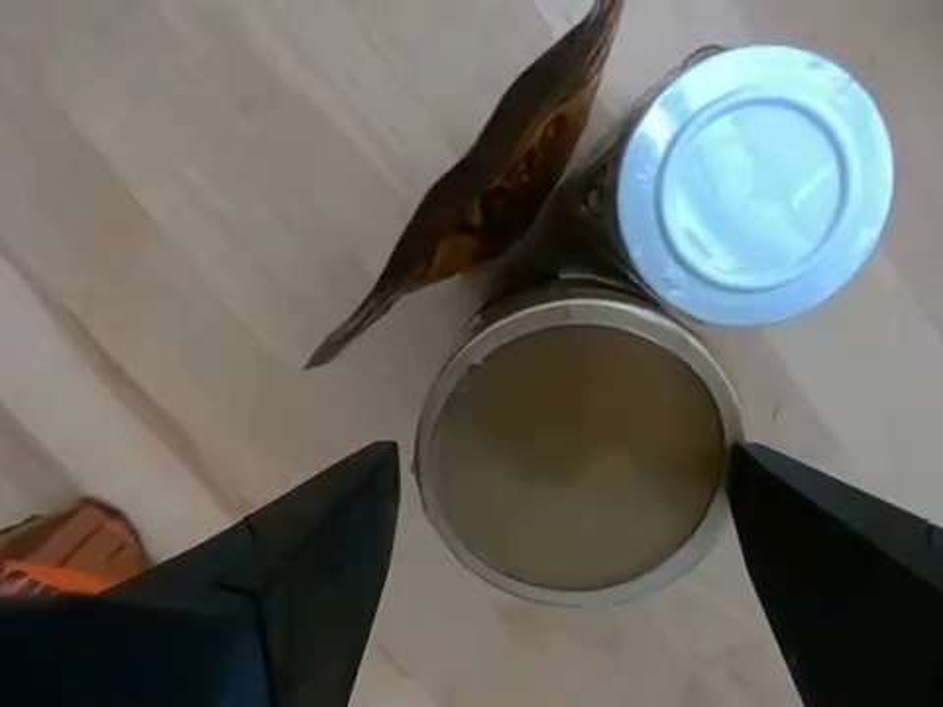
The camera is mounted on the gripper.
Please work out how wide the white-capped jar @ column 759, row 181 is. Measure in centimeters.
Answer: 4.4 cm
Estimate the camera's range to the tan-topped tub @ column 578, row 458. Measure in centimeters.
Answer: 11.1 cm
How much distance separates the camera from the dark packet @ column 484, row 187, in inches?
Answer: 3.7 in
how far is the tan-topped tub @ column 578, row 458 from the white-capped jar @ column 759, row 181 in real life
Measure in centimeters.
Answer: 5.4 cm
